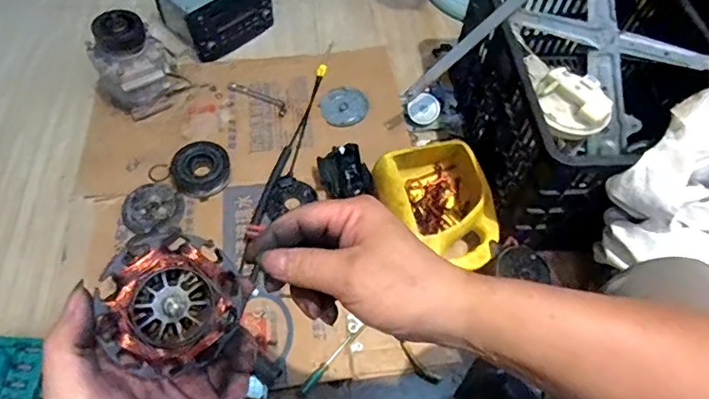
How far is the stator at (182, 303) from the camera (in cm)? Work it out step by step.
Edges: (94, 298), (249, 298)
Physical size: about 9.1 cm
Apparent size = 249 - 94 = 155 px
Focal length: about 500 px
Distance = focal length * physical size / apparent size = 500 * 9.1 / 155 = 29.4 cm
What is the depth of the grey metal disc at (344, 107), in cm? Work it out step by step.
Edges: (319, 107), (370, 107)
Physical size: about 10.6 cm
Apparent size = 370 - 319 = 51 px
Distance = focal length * physical size / apparent size = 500 * 10.6 / 51 = 103.9 cm
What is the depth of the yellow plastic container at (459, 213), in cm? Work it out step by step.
Edges: (436, 141), (470, 270)
Physical size: about 22.8 cm
Apparent size = sqrt((470 - 436)^2 + (270 - 141)^2) = 133 px
Distance = focal length * physical size / apparent size = 500 * 22.8 / 133 = 85.7 cm
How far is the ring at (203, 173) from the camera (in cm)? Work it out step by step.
Edges: (169, 169), (230, 169)
Physical size: about 11.3 cm
Apparent size = 230 - 169 = 61 px
Distance = focal length * physical size / apparent size = 500 * 11.3 / 61 = 92.6 cm
